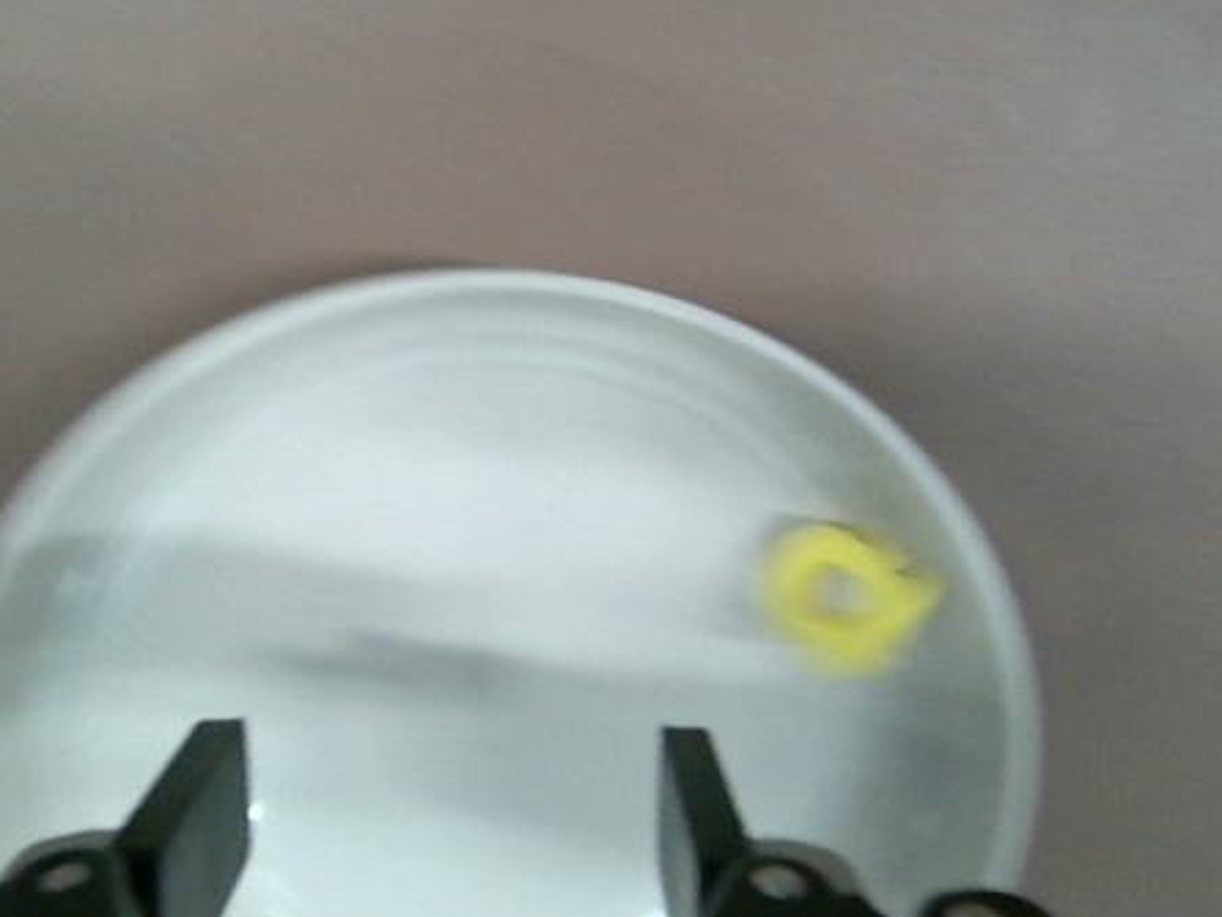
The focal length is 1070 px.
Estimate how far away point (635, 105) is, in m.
0.188
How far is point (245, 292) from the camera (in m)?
0.194
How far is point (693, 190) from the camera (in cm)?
19.2
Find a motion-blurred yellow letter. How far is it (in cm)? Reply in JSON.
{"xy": [849, 594], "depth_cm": 20.2}
